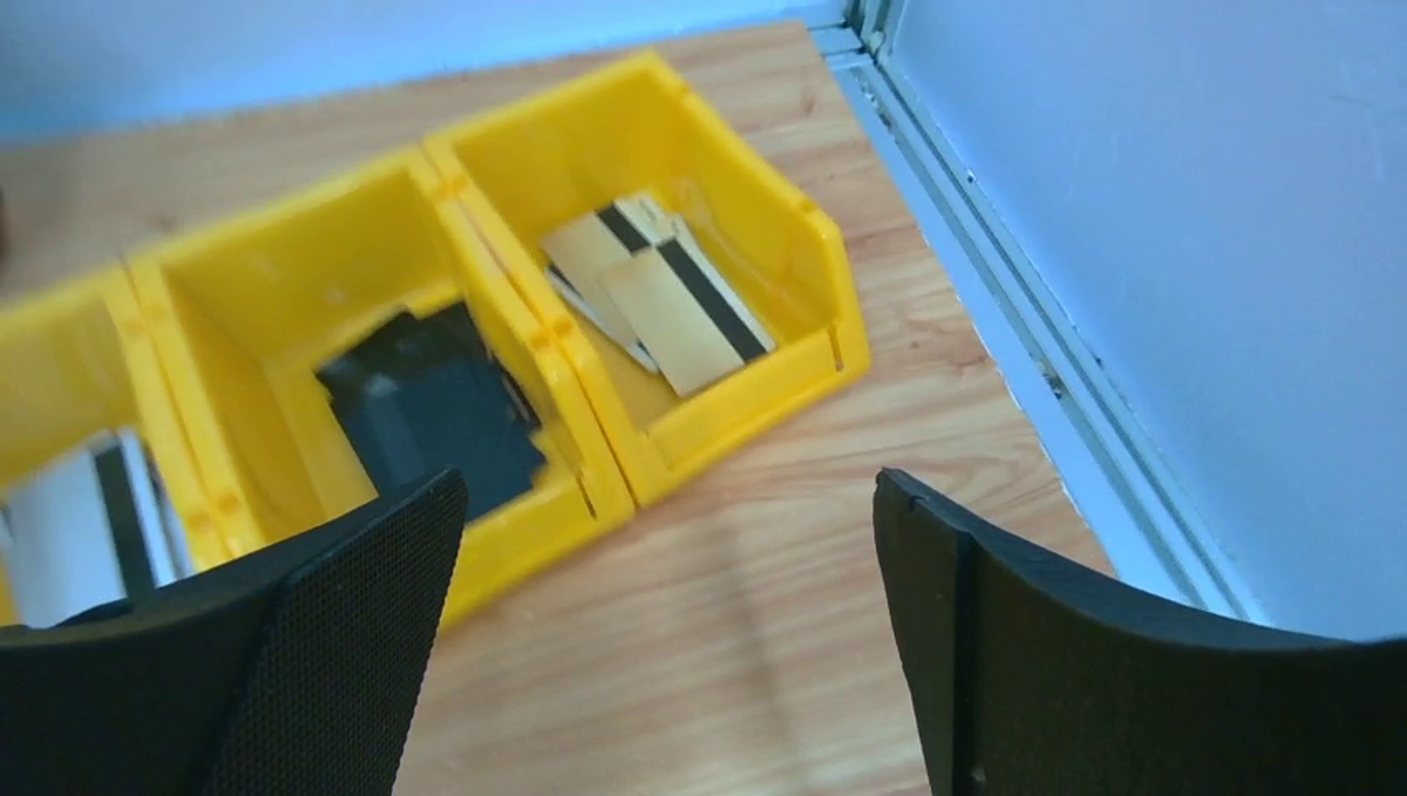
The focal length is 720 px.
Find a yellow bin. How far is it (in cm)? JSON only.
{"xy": [618, 133], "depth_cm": 35.4}
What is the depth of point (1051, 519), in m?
0.308
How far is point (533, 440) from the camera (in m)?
0.315
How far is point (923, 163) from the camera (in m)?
0.437
